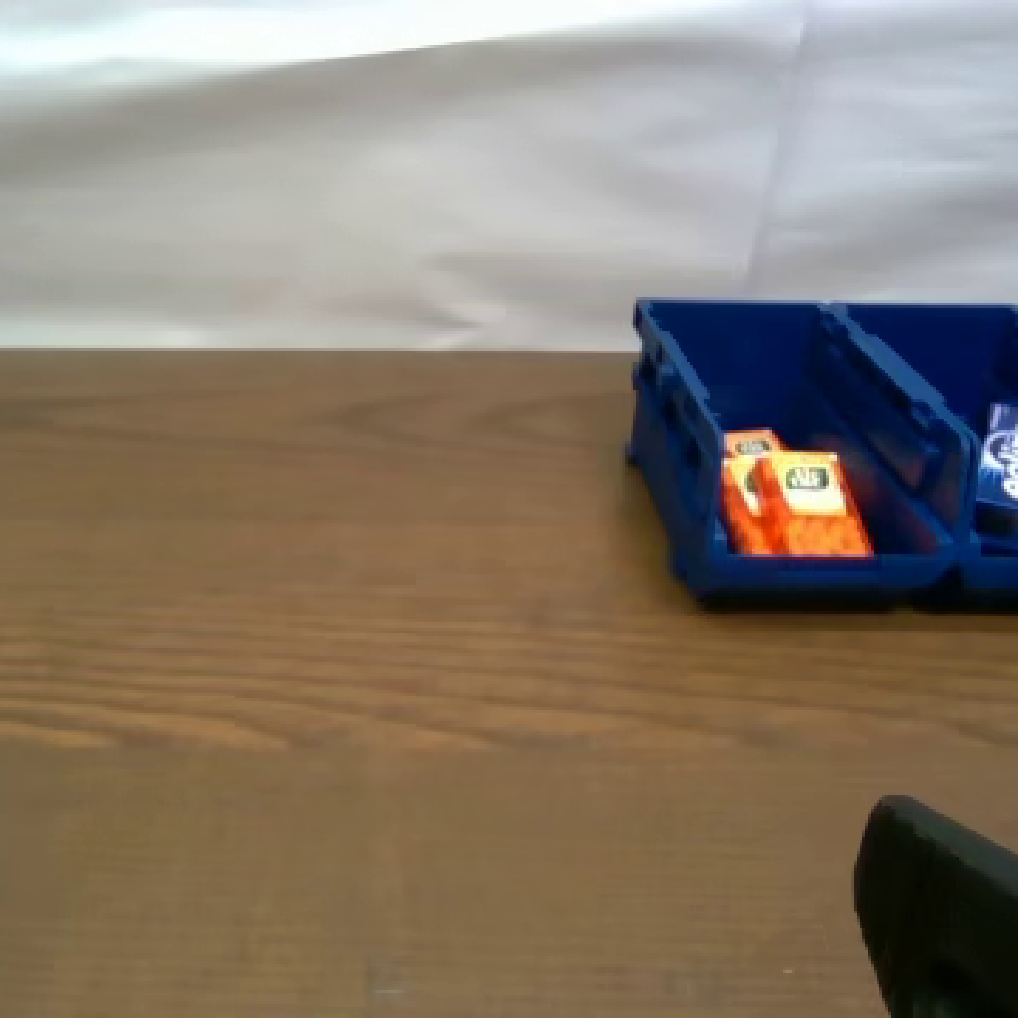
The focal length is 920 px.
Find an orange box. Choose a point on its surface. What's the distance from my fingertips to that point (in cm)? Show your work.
Where the fingertips would meet: at (398, 851), depth ~ 9.6 cm
Orange box: at (807, 504), depth ~ 38.3 cm
Ahead = object depth - fingertip depth = 38.3 - 9.6 = 28.7 cm
Right of the fingertips ~ 17.2 cm
Down from the fingertips ~ -3.9 cm
Straight-line distance = sqrt(ahead**2 + right**2 + down**2) = sqrt(28.7**2 + 17.2**2 + (-3.9)**2) = 33.7 cm
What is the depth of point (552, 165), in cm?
53.1
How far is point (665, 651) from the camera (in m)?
0.361
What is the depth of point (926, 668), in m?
0.352
